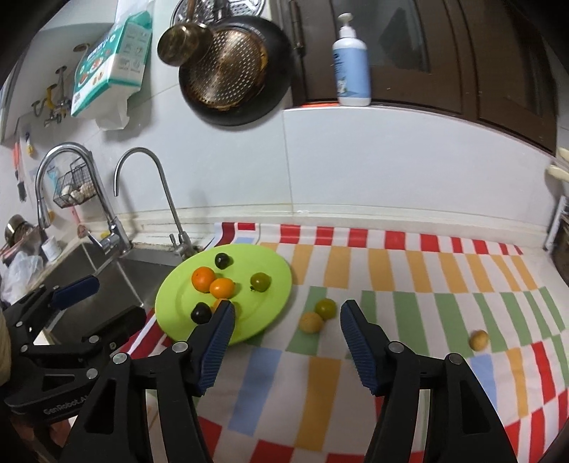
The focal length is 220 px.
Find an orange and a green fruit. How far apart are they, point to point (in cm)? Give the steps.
Orange: at (202, 277), depth ≈ 31.0 cm
Green fruit: at (324, 307), depth ≈ 26.2 cm
Difference in the image plane ≈ 17.7 cm
Depth difference = 31.0 - 26.2 = 4.8 cm
Total distance = √(difference in the image plane² + depth difference²) = √(17.7² + 4.8²) = 18.3 cm
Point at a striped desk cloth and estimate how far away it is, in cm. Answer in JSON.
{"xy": [287, 398], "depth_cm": 18.7}
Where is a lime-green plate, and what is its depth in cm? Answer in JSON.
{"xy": [176, 299], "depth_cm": 30.8}
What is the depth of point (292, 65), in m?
0.270
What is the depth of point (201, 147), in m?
0.401
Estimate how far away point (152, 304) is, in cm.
34.3
